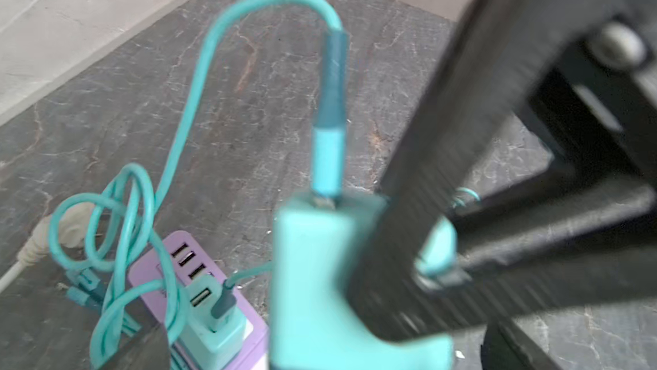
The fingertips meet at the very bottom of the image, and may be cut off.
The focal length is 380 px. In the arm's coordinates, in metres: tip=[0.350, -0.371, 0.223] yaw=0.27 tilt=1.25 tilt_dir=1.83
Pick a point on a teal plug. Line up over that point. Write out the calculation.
Teal plug: pixel (210, 338)
Going straight down, the gripper lands at: (324, 350)
Gap right in the image ~ -0.059 m
Gap up in the image ~ 0.043 m
Image right, in the arm's axes = (cos(yaw), sin(yaw)) = (cos(0.27), sin(0.27)) = (0.964, 0.267)
Image up, in the arm's axes = (-sin(yaw), cos(yaw)) = (-0.267, 0.964)
Move = gap right * image right + gap up * image up = -0.059 * (0.964, 0.267) + 0.043 * (-0.267, 0.964) = (-0.068, 0.026) m
Target = tip + move = (0.350, -0.371) + (-0.068, 0.026) = (0.282, -0.345) m
Length of the move = sqrt((-0.068)**2 + 0.026**2) = 0.073 m
Already lined up (within 0.02 m)? 0.073 >= 0.02, so no
